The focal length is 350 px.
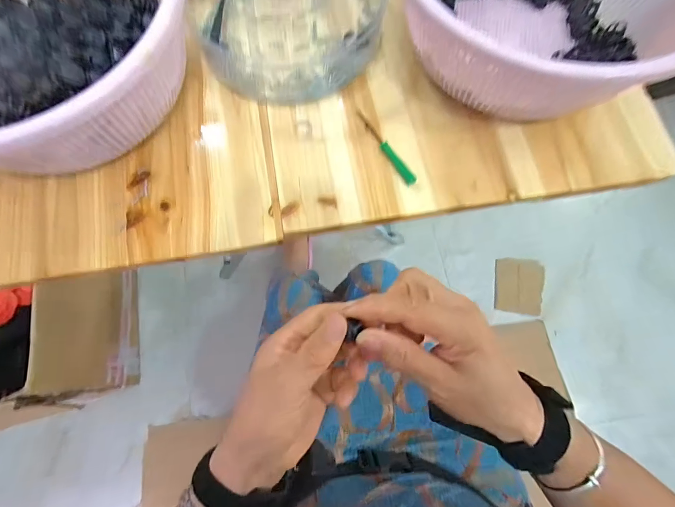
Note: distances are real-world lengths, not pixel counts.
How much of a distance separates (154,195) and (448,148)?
0.927 ft

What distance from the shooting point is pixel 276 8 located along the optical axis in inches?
15.41

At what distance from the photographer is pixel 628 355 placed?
104.6 cm

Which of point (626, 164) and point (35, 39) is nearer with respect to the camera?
point (35, 39)

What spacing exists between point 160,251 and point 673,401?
1.372 meters

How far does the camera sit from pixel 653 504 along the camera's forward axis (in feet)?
0.824

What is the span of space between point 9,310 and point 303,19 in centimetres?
110.8

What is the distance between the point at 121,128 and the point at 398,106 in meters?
0.252

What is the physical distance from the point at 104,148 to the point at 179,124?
0.256ft

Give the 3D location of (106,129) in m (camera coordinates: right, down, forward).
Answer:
(-0.184, -0.099, 0.281)

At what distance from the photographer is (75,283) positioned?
29.54 inches

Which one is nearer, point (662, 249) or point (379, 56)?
point (379, 56)

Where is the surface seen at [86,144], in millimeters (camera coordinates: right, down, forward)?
(-200, -86, 280)

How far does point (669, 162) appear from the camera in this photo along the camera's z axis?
0.332 m

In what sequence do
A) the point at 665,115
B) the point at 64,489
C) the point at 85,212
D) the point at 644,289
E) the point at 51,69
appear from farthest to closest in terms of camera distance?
the point at 665,115 > the point at 644,289 > the point at 64,489 > the point at 85,212 > the point at 51,69

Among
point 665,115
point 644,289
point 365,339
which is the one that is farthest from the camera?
point 665,115

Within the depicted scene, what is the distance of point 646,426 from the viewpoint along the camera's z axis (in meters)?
1.032

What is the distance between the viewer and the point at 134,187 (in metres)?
0.332

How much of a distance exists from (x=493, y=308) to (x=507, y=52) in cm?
86.4

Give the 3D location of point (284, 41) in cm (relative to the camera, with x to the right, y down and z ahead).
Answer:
(-5.6, -22.6, 37.5)

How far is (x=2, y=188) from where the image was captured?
33.1cm

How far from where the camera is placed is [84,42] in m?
0.294
